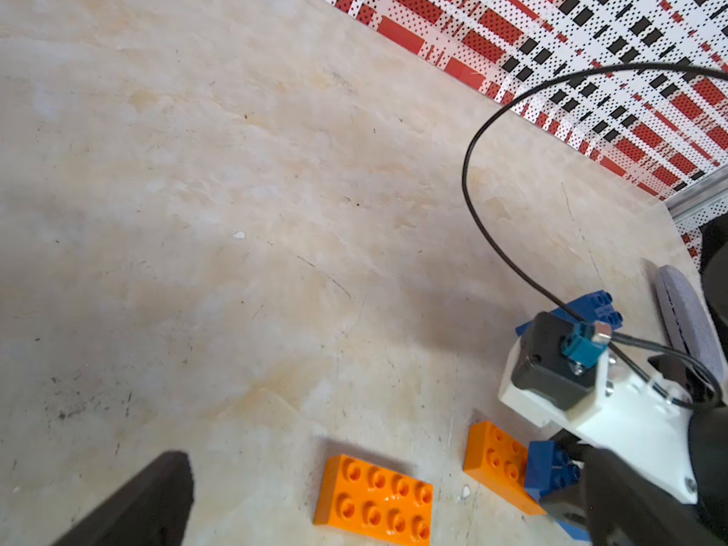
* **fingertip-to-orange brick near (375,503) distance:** 149 millimeters.
